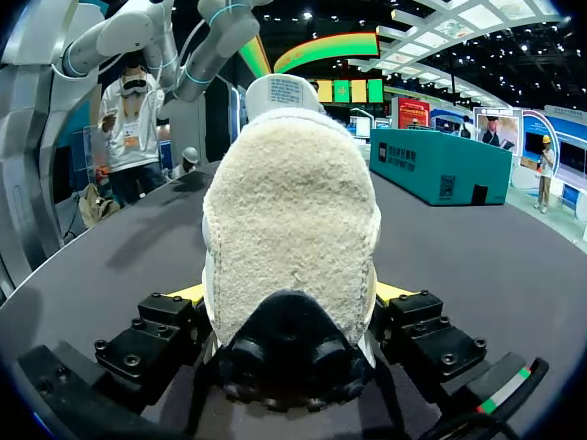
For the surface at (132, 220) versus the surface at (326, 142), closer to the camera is the surface at (326, 142).
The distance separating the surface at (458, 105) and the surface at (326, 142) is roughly 973.5 cm.
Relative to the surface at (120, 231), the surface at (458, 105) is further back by 531.9 cm.
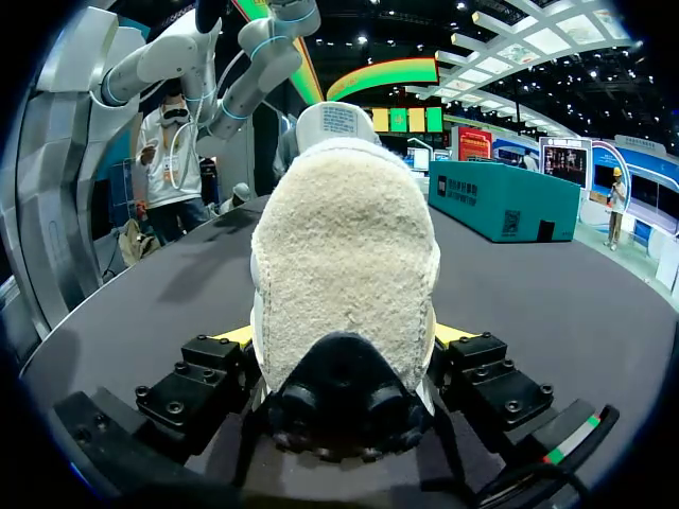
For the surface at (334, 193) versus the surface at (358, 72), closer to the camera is the surface at (334, 193).
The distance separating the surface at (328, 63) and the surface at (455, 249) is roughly 785.6 cm.
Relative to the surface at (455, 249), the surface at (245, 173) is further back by 378.9 cm.
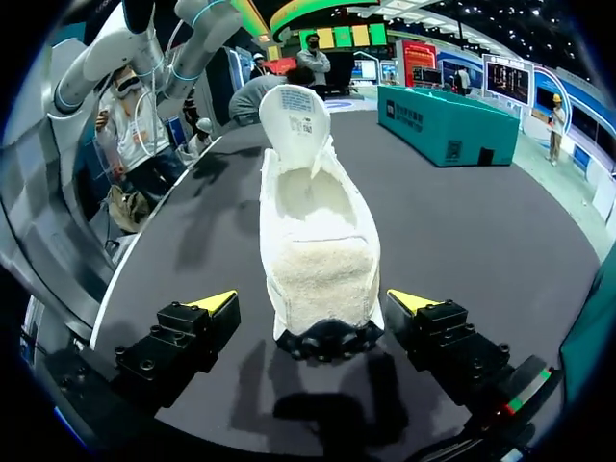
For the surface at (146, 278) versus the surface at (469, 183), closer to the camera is the surface at (146, 278).
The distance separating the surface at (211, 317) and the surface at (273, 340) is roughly 10.2 cm.
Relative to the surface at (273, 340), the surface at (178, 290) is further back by 4.8 cm.
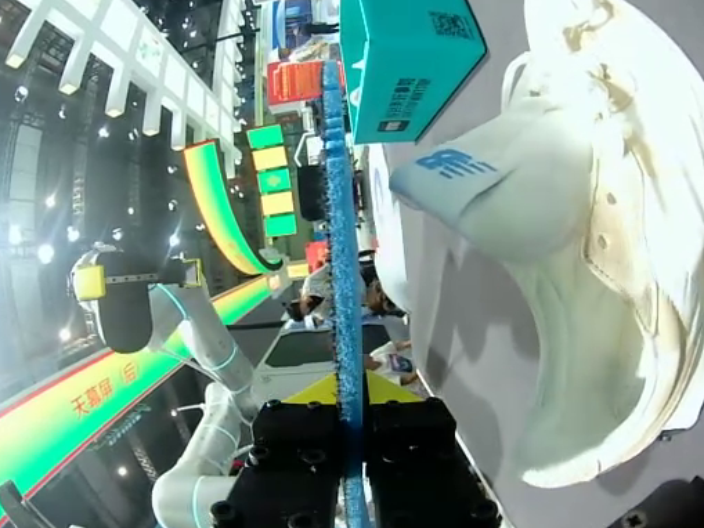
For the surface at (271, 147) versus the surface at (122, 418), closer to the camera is the surface at (122, 418).
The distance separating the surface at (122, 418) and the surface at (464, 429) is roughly 618.9 cm.
